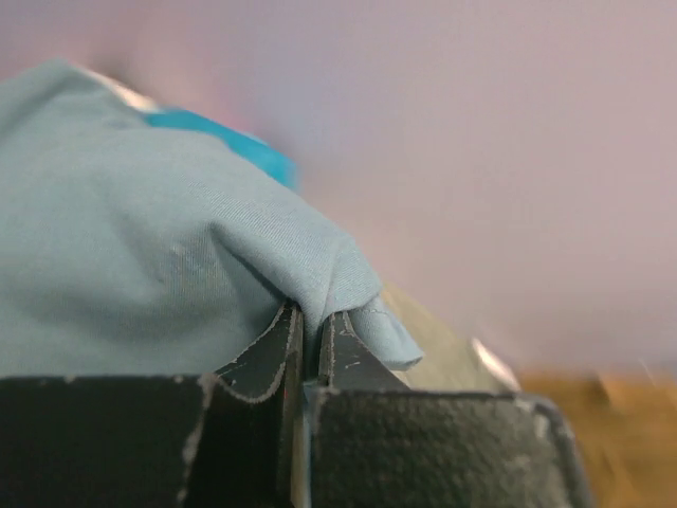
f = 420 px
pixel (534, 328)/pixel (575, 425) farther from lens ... pixel (534, 328)
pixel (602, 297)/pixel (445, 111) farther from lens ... pixel (602, 297)
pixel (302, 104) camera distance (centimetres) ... 57
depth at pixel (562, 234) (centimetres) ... 64
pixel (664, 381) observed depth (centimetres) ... 64
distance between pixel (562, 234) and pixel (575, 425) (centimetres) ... 35
